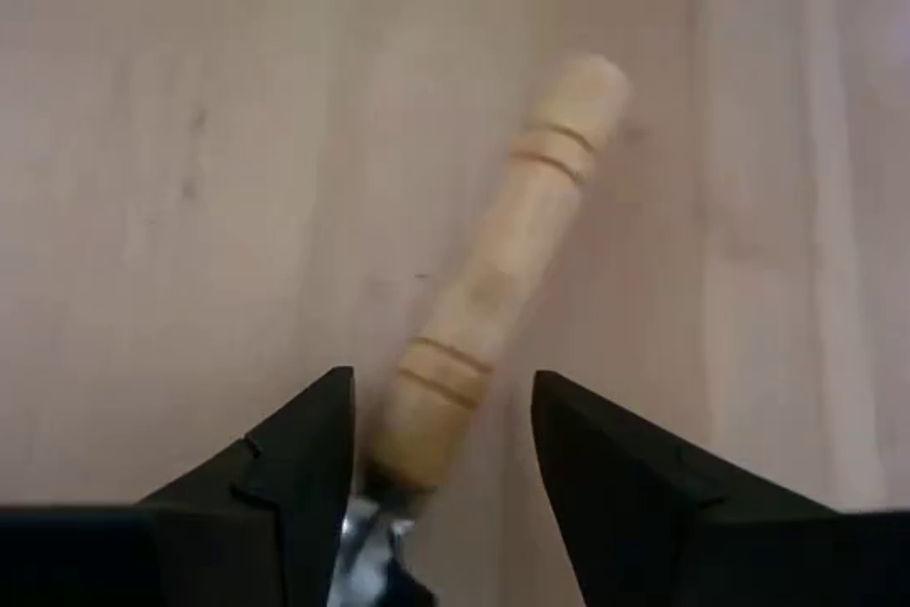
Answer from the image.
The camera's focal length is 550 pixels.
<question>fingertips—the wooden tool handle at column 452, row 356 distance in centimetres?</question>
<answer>1.0</answer>
